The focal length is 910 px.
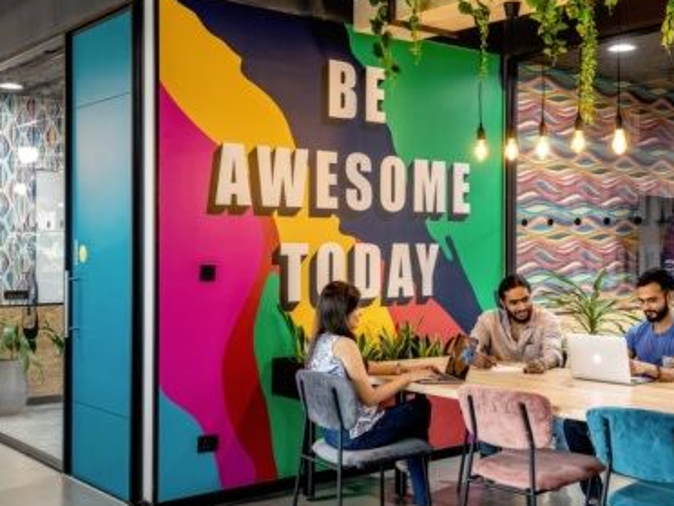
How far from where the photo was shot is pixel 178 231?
16.9ft

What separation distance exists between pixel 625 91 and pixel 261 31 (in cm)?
263

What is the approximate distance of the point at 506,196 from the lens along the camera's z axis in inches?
273

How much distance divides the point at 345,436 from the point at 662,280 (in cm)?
198

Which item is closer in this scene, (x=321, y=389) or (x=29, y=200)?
(x=321, y=389)

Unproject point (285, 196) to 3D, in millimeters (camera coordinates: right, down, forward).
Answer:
(-322, -349, 5638)

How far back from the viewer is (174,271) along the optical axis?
5.14m

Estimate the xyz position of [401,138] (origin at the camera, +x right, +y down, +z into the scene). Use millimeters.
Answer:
(446, -792, 6288)

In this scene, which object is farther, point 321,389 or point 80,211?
point 80,211

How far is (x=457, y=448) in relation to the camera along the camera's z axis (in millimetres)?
6580

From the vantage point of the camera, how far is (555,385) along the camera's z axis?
449 cm

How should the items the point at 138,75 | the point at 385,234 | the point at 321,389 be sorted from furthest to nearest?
the point at 385,234 → the point at 138,75 → the point at 321,389

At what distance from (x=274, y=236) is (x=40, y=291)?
7.15 feet

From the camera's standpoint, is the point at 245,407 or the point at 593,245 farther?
the point at 593,245

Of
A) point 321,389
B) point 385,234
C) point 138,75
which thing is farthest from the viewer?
point 385,234

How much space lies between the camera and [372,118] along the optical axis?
610cm

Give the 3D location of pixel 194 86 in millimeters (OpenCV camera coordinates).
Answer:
(-815, -955, 5195)

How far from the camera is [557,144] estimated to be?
6.95m

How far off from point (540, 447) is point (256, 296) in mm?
2174

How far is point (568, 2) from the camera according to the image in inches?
200

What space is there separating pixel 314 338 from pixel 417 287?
181cm

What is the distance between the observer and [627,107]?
250 inches

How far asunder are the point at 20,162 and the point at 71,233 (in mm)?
1486
